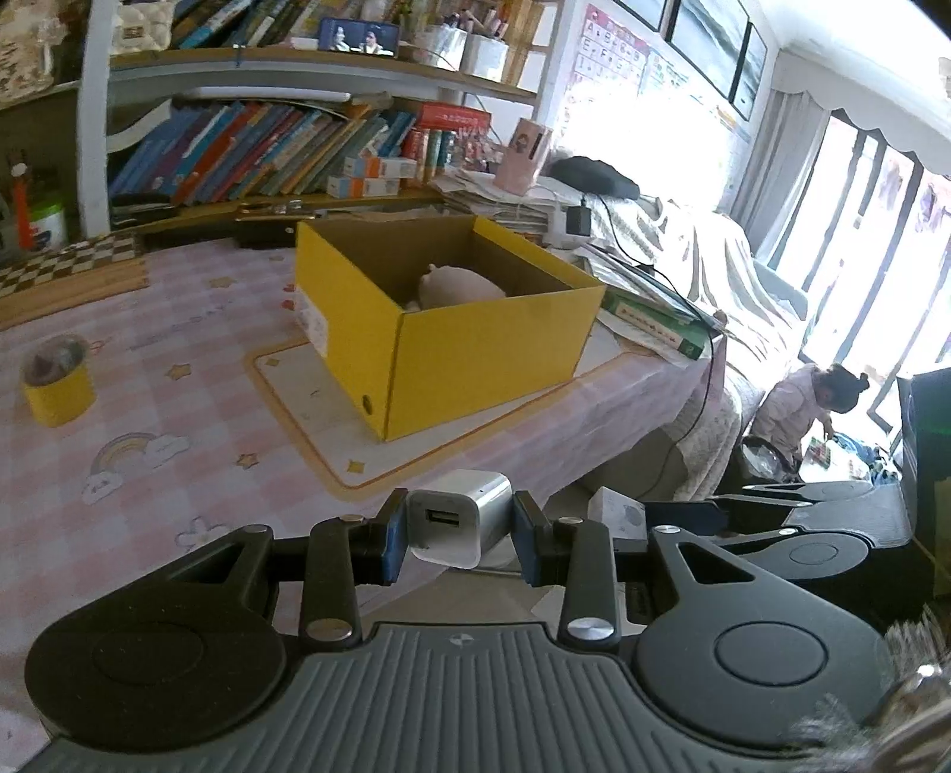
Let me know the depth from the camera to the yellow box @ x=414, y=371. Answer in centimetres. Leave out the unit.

32.5

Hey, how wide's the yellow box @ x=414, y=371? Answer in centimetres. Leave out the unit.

28.7

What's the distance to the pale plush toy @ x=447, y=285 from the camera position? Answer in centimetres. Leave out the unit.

46.7

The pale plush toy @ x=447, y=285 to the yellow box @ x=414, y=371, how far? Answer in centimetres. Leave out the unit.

17.5

